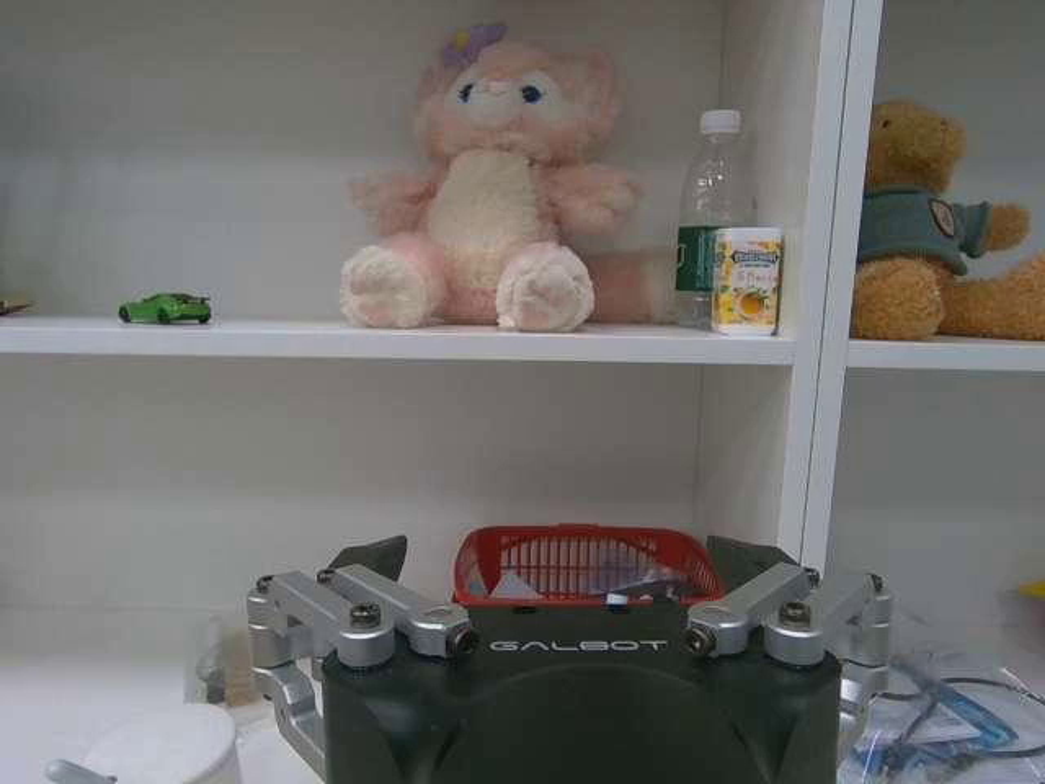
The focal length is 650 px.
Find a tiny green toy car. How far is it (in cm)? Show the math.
Position in the image: (160, 309)
Edge pixels: (120, 308), (209, 308)
Size in the image = 209 − 120 = 89 px
Actual size ≈ 7.6 cm
Distance = focal length × actual size ÷ size in the image = 650 × 7.6 ÷ 89 = 55.5 cm
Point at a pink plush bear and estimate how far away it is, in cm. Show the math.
Position in the image: (510, 121)
Edge pixels: (382, 178), (629, 178)
Size in the image = 629 − 382 = 247 px
Actual size ≈ 21.8 cm
Distance = focal length × actual size ÷ size in the image = 650 × 21.8 ÷ 247 = 57.4 cm
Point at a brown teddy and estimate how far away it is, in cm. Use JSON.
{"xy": [920, 237], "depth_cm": 54.9}
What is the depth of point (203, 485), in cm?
73.0
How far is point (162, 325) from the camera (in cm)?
51.0
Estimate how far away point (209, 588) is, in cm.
75.3
